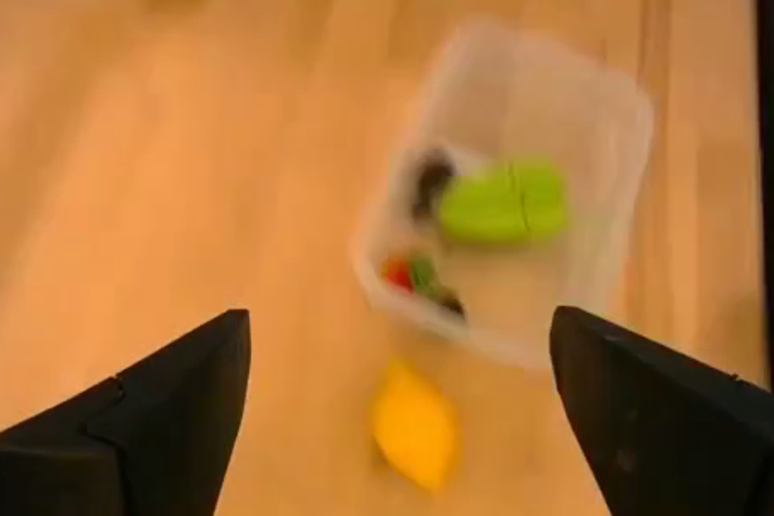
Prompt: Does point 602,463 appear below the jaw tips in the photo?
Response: Yes.

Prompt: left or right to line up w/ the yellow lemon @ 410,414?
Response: My answer: right.

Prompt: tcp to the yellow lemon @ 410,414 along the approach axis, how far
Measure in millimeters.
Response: Looks like 149 millimeters.

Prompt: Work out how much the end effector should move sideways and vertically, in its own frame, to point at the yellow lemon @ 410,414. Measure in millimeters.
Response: Go 28 millimeters right and 130 millimeters down.

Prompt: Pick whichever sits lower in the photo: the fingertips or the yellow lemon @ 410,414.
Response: In the photo, the yellow lemon @ 410,414 appears lower than the fingertips.

